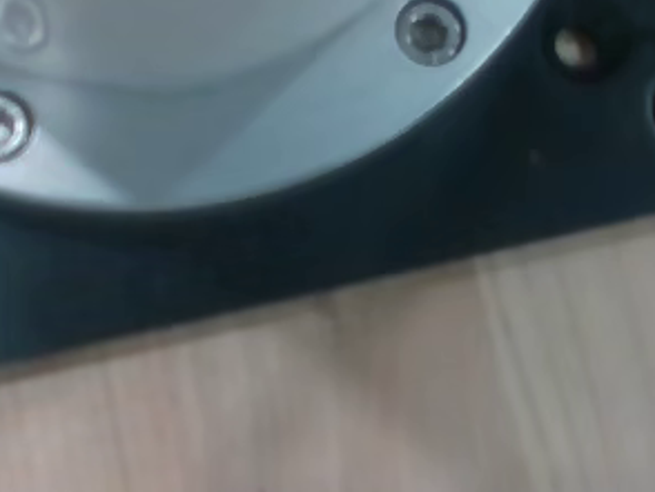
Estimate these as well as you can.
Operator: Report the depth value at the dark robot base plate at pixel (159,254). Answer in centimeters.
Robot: I'd say 17.7 centimeters.
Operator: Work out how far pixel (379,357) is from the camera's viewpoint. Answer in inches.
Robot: The depth is 7.1 inches.
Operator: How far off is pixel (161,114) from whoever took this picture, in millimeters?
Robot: The camera is 168 millimeters from pixel (161,114).
